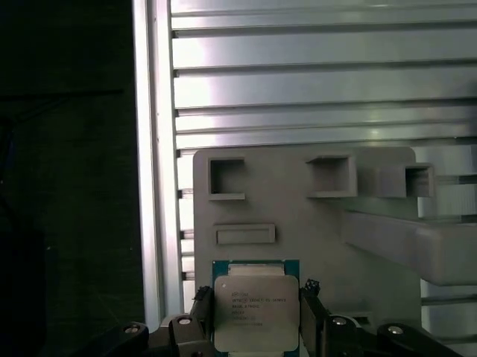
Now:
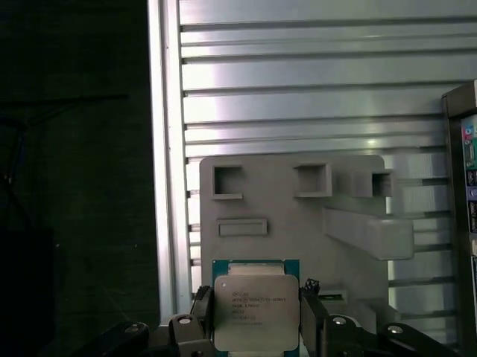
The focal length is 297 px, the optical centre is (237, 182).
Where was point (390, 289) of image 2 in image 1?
[423, 309]
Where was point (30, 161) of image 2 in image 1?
[20, 159]
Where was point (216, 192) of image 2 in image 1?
[213, 191]
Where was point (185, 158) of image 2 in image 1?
[176, 151]
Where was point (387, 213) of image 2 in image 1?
[420, 216]
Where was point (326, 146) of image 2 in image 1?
[345, 137]
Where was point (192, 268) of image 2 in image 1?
[184, 282]
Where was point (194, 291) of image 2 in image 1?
[187, 311]
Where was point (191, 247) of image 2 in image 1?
[182, 257]
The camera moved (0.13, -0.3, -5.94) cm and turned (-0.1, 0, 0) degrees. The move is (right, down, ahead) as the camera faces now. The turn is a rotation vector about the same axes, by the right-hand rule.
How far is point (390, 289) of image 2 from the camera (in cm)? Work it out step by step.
Same point in image 1: (423, 309)
Lens distortion: small
With the camera's turn undone = (423, 309) rotated by (0.1, 0, 0) degrees = (423, 308)
Disparity in x = 423 - 390 = 33 px
Pixels from centre = 423 - 237 = 186 px
Depth = (focal length × move right - pixels from centre × move ahead) / disparity = (297 × 0.13 - 186 × (-5.94)) / 33 = (38.61 - (-1104.84)) / 33 = 1143.45 / 33 = 34.6 cm
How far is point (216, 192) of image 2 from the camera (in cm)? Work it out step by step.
Same point in image 1: (213, 191)
Lens distortion: small
With the camera's turn undone = (213, 191) rotated by (0.1, 0, 0) degrees = (213, 190)
Disparity in x = 213 - 216 = -3 px, too small to triangulate
Depth by eye ≈ 31.6 cm
